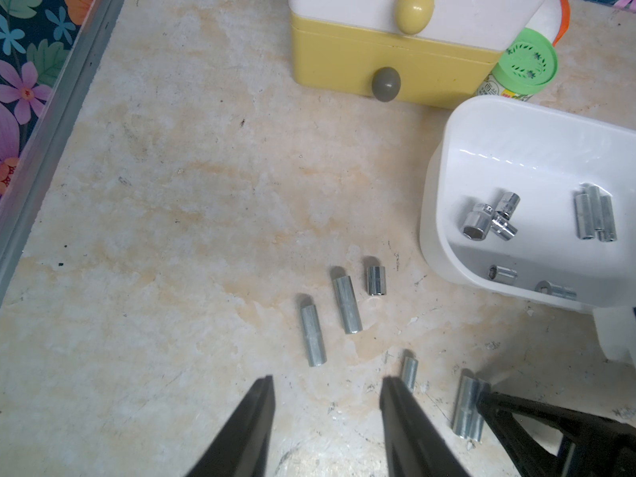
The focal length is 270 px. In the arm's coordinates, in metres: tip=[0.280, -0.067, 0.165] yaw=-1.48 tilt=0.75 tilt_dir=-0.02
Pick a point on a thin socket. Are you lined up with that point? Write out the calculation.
Thin socket: at (343, 285)
Going straight down, the gripper lands at: (318, 349)
Gap right in the image ≈ 0.022 m
Gap up in the image ≈ 0.051 m
Image right, in the arm's axes = (cos(yaw), sin(yaw)) = (cos(-1.48), sin(-1.48)) = (0.091, -0.996)
Image up, in the arm's axes = (-sin(yaw), cos(yaw)) = (0.996, 0.091)
Move = gap right * image right + gap up * image up = 0.022 * (0.091, -0.996) + 0.051 * (0.996, 0.091) = (0.053, -0.017) m
Goal = tip + move = (0.280, -0.067) + (0.053, -0.017) = (0.333, -0.084) m
Length of the move = sqrt(0.053^2 + (-0.017)^2) = 0.056 m
Lined up (within 0.02 m)? 0.056 >= 0.02, so no
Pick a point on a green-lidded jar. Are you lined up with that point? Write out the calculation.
Green-lidded jar: at (526, 68)
Going straight down, the gripper lands at: (318, 349)
Gap right in the image ≈ 0.208 m
Gap up in the image ≈ 0.252 m
Image right, in the arm's axes = (cos(yaw), sin(yaw)) = (cos(-1.48), sin(-1.48)) = (0.091, -0.996)
Image up, in the arm's axes = (-sin(yaw), cos(yaw)) = (0.996, 0.091)
Move = gap right * image right + gap up * image up = 0.208 * (0.091, -0.996) + 0.252 * (0.996, 0.091) = (0.270, -0.184) m
Goal = tip + move = (0.280, -0.067) + (0.270, -0.184) = (0.550, -0.251) m
Length of the move = sqrt(0.270^2 + (-0.184)^2) = 0.327 m
Lined up (within 0.02 m)? 0.327 >= 0.02, so no
